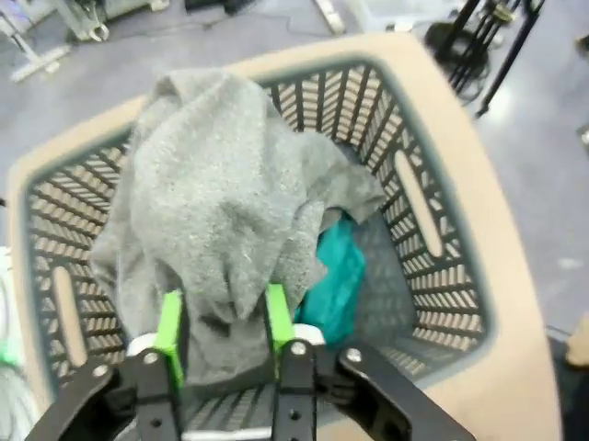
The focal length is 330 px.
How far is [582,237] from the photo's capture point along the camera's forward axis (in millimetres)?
979

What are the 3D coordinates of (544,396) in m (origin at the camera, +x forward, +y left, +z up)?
(0.247, -0.260, -0.179)

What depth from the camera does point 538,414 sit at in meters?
0.240

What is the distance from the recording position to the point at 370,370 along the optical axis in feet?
0.277

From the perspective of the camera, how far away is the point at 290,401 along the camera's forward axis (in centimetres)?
7.8

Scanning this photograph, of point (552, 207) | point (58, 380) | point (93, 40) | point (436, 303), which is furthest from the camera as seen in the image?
point (93, 40)

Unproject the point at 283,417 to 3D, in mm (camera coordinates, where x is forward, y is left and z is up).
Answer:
(75, 3, -49)

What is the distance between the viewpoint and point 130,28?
1463 millimetres

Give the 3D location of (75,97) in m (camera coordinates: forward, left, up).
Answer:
(1.340, 1.117, 0.649)

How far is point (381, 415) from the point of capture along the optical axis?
78 millimetres

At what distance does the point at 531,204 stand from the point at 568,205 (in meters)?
0.197

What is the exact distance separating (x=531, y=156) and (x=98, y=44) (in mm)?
2246

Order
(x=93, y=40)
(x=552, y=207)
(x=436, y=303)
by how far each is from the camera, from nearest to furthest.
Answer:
(x=436, y=303), (x=552, y=207), (x=93, y=40)

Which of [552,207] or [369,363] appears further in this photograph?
[552,207]

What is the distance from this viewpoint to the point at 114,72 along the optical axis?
134.8 cm

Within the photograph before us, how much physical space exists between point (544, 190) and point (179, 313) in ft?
4.654

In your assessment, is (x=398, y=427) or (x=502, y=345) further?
(x=502, y=345)

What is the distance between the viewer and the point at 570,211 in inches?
40.29

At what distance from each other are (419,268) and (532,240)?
1.060 meters

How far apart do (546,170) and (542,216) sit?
8.37 inches

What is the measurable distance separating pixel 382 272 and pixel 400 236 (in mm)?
42

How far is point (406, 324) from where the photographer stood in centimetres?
30.7

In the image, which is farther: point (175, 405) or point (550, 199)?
point (550, 199)
